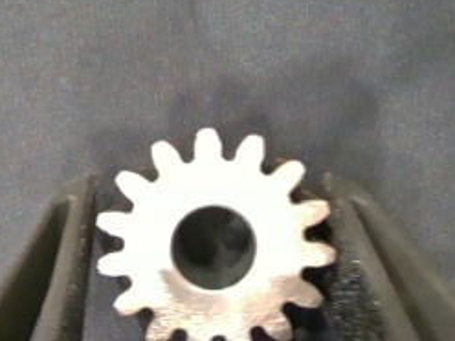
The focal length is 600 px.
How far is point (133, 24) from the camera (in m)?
0.13
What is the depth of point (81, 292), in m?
0.10
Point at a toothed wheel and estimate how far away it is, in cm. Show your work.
Location: (217, 252)
Endpoints: (215, 132), (215, 336)
Size in pixels = 336 - 132 = 204 px
True size ≈ 3.9 cm
Distance = focal length · true size / size in pixels = 600 · 3.9 / 204 = 11.5 cm
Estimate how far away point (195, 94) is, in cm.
12.9
